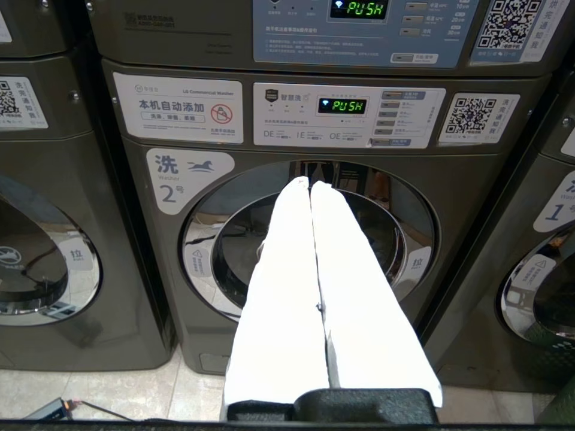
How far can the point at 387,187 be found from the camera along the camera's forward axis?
0.719 meters

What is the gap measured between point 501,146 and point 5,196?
903 millimetres

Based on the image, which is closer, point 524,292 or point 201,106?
point 201,106

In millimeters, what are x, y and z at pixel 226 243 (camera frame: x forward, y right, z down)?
(824, -130, 60)

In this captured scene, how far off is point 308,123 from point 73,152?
1.343 feet

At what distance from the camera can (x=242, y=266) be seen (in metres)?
0.875

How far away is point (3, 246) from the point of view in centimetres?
82.6

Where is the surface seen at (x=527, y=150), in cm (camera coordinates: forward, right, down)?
(70.6, 42.5, -11.5)

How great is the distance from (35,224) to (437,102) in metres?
0.781

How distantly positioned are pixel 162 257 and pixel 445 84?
645mm

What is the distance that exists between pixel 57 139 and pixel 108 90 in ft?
0.390

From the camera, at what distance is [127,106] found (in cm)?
59.7

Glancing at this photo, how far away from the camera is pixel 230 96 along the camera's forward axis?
0.580 m

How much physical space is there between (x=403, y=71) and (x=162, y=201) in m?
0.469

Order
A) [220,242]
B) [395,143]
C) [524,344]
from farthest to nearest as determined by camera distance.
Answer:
[524,344] → [220,242] → [395,143]

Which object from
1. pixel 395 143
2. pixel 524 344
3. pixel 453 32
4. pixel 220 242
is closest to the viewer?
pixel 453 32

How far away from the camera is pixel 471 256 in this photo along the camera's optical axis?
2.927 ft

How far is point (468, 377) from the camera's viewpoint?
3.931ft

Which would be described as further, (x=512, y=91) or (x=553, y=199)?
(x=553, y=199)

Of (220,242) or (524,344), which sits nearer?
(220,242)

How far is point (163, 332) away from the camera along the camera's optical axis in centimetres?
116.8

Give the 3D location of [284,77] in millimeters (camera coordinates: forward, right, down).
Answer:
(561, -5, -197)

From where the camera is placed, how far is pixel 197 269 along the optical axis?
86.4 cm
